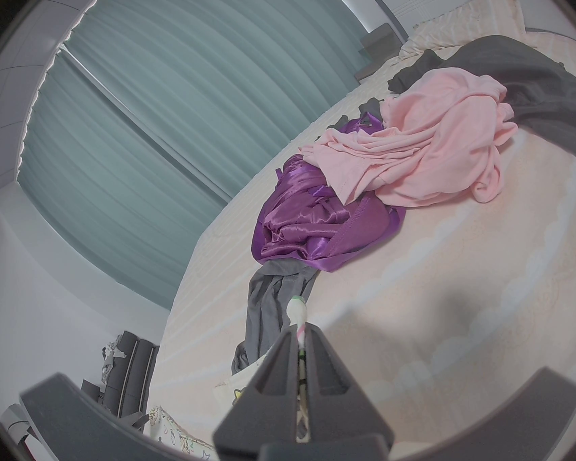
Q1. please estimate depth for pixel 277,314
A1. 18.0 centimetres

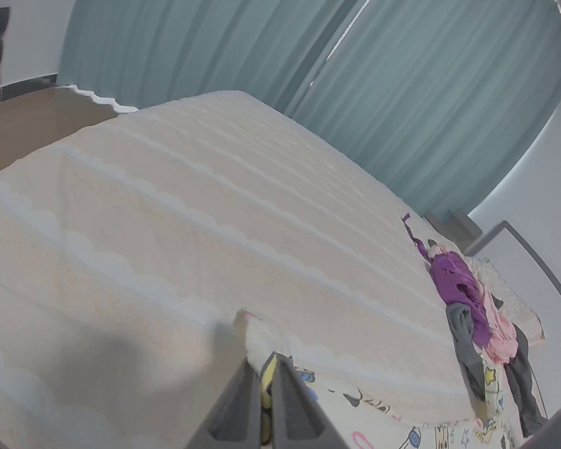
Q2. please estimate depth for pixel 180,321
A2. 10.1 centimetres

